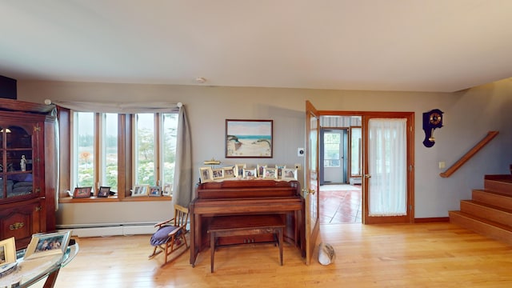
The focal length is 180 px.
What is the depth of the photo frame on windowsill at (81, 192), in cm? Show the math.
Opposite edges: (73, 193), (92, 192)
Physical size ~ 30.2 cm
Size in pixels = sqrt((92 - 73)**2 + (193 - 192)**2) = 19 px
Distance = focal length * physical size / size in pixels = 180 * 30.2 / 19 = 286.1 cm
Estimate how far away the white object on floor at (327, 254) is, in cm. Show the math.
Opposite edges: (326, 243), (326, 265)
Physical size ~ 27.8 cm
Size in pixels = 265 - 243 = 22 px
Distance = focal length * physical size / size in pixels = 180 * 27.8 / 22 = 227.5 cm
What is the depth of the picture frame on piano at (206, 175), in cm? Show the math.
Opposite edges: (204, 166), (204, 182)
Physical size ~ 22.8 cm
Size in pixels = 182 - 166 = 16 px
Distance = focal length * physical size / size in pixels = 180 * 22.8 / 16 = 256.5 cm
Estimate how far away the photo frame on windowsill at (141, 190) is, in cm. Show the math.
Opposite edges: (131, 190), (149, 190)
Physical size ~ 29.8 cm
Size in pixels = 149 - 131 = 18 px
Distance = focal length * physical size / size in pixels = 180 * 29.8 / 18 = 298.0 cm
